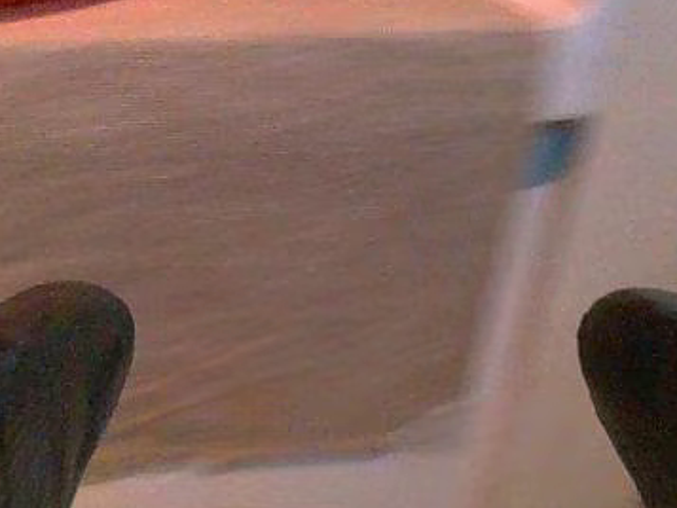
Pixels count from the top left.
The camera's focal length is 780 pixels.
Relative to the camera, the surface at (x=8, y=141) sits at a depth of 0.237 m.
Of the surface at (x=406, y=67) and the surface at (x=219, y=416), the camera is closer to the surface at (x=406, y=67).
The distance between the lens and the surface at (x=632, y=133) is 0.296 m.
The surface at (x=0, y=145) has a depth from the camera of 0.237 m.
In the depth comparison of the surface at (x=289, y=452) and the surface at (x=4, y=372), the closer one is the surface at (x=4, y=372).
